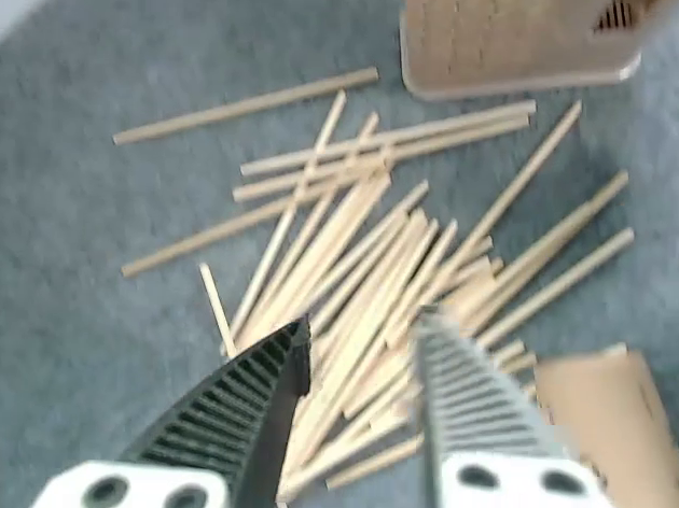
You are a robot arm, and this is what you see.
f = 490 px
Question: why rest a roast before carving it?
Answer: Resting helps the meat hold on to its juices when it's cut.

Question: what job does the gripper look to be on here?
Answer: It looks to be picking up thin sticks from a loose pile.

Question: I'd like the distance from the camera to the spot at x=366, y=113. Round it.
Answer: approx. 12 inches

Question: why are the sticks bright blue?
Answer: They aren't, they're pale tan

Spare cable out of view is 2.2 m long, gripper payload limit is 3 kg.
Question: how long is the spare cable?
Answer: 2.2 m

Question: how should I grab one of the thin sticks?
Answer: Gently, across its middle

